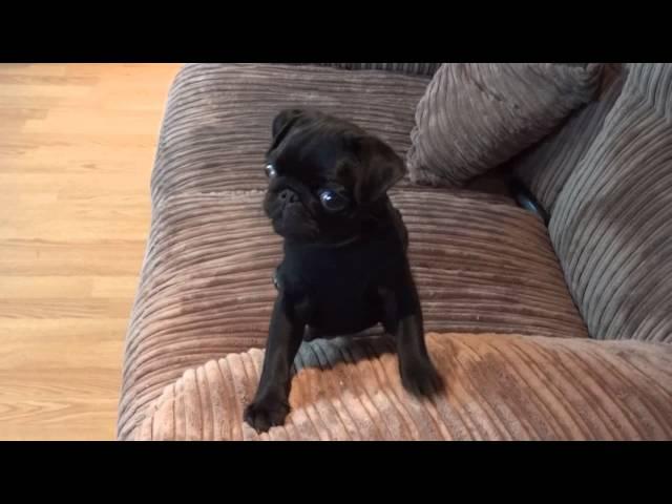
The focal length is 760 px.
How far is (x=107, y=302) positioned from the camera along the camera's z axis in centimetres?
200

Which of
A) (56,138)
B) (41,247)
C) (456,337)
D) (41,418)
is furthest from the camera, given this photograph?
(56,138)

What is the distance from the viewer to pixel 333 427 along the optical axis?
2.90ft

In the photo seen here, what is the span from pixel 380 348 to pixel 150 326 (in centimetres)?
44

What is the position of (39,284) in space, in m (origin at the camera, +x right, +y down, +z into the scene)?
(-0.80, 0.09, 2.05)

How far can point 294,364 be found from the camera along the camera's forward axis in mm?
1069

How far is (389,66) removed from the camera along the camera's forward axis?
1.93 metres

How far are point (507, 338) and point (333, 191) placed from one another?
33 cm

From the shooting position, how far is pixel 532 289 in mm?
1400

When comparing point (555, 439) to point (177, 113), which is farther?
point (177, 113)

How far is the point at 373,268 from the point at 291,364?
173mm

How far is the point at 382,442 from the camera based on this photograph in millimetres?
833

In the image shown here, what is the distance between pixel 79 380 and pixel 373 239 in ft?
3.53

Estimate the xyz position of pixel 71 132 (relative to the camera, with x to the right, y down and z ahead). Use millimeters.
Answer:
(-902, -407, 2607)

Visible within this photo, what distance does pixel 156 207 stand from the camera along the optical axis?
161cm

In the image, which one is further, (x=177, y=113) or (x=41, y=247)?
(x=41, y=247)

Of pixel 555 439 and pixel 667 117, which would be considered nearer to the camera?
pixel 555 439

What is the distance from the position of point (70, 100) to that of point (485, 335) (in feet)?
7.02

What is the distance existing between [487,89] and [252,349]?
746 millimetres

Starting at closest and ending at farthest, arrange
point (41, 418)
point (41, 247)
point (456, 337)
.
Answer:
1. point (456, 337)
2. point (41, 418)
3. point (41, 247)

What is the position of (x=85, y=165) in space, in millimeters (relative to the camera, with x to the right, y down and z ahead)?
(-809, -280, 2465)

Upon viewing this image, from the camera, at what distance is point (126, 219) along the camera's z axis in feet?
7.40

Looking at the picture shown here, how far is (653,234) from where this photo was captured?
1.25m
